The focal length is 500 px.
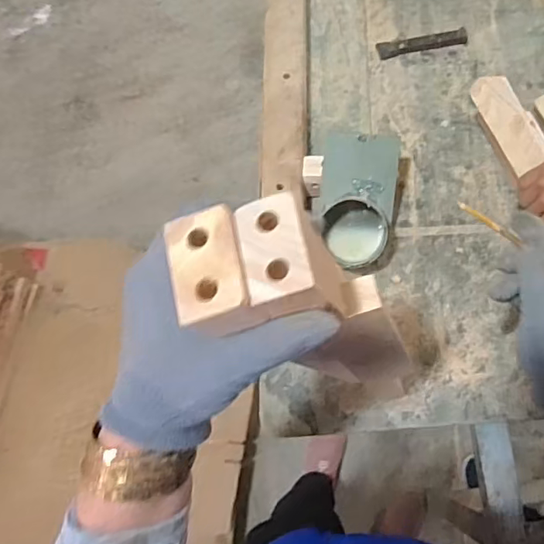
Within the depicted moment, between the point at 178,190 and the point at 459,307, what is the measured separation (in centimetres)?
122.9

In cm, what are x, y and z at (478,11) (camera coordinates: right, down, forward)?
(33.4, -42.4, 73.9)

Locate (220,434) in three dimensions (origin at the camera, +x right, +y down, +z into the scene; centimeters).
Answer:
(-9.8, 36.7, 123.6)

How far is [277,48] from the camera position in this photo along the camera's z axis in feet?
2.36

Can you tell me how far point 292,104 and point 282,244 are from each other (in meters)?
0.51

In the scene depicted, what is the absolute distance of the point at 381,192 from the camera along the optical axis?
2.007 ft

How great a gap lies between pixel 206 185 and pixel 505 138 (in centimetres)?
118.3

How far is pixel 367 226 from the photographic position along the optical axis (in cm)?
60.7

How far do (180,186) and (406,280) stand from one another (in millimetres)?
1177

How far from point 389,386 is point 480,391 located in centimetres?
11.9

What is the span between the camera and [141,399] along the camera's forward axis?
261 mm

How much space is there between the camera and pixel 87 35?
2.00 meters

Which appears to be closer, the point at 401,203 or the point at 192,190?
the point at 401,203

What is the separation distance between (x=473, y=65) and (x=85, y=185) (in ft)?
4.38

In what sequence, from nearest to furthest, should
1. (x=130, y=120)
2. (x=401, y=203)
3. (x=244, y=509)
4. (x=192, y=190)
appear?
(x=401, y=203) → (x=244, y=509) → (x=192, y=190) → (x=130, y=120)

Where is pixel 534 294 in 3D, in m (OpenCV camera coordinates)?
(0.176, 0.016, 0.309)

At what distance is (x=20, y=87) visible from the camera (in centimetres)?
194.6

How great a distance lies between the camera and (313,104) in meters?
0.72

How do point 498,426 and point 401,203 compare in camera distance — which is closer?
point 498,426

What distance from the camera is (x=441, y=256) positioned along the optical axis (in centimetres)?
61.4

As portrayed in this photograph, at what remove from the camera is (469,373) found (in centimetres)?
56.2

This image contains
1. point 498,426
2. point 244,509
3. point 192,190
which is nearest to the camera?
point 498,426
